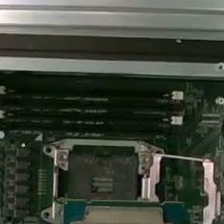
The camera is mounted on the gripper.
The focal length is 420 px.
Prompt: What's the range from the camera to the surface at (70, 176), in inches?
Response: Its depth is about 14.0 inches.

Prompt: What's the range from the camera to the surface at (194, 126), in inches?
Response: Its depth is about 14.1 inches.

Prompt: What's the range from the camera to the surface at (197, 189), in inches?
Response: Its depth is about 14.1 inches.

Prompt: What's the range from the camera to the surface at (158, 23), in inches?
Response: Its depth is about 15.0 inches.

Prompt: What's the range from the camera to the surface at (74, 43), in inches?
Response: Its depth is about 8.1 inches.

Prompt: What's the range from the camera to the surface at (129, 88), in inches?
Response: Its depth is about 14.0 inches.

